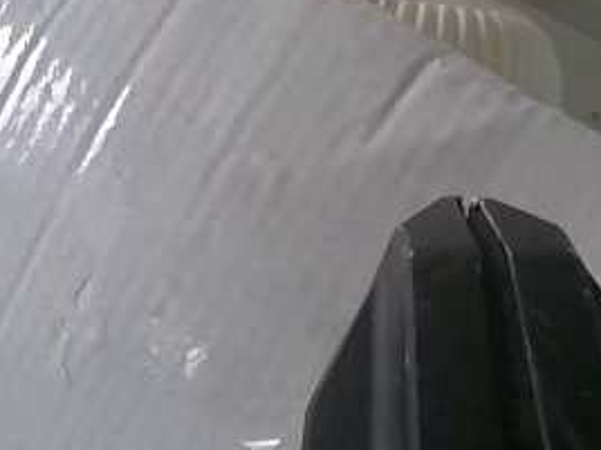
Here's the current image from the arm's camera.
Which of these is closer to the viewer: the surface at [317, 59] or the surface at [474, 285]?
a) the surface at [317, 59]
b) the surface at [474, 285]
b
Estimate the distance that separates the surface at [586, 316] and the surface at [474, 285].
1.0 centimetres.
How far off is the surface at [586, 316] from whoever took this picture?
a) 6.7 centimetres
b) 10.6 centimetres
a
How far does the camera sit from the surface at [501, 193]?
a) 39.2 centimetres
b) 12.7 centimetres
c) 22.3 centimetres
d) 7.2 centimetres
b
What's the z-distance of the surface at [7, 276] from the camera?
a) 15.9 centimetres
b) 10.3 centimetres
a
